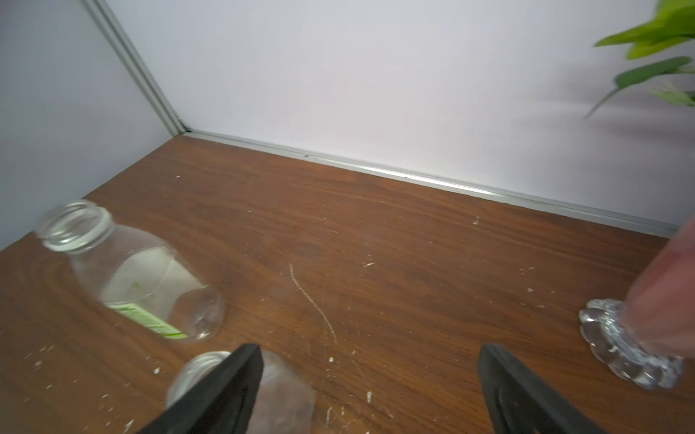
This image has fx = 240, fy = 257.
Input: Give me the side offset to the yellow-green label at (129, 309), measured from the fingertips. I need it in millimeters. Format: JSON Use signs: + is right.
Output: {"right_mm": -228}
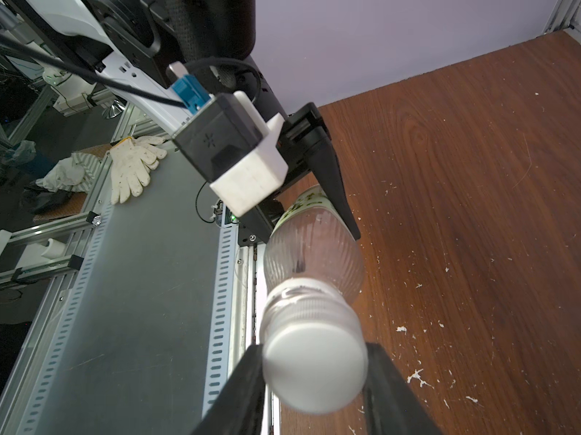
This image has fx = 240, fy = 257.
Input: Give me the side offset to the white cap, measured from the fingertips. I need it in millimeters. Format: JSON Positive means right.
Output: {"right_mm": 3}
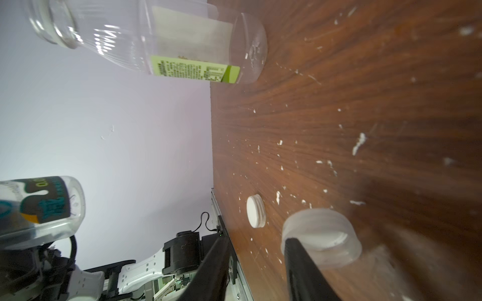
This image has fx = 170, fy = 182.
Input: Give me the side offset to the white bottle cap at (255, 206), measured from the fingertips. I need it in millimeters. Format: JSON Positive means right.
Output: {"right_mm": 7}
